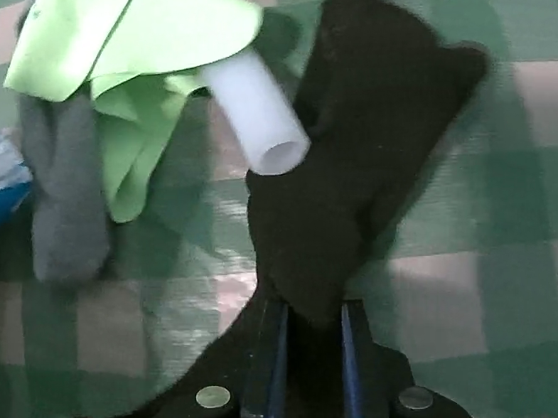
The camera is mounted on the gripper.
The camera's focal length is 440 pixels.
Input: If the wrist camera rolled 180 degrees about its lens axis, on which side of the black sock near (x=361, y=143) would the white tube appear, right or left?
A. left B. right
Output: B
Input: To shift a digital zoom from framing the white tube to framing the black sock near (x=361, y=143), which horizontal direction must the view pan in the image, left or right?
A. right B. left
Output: A
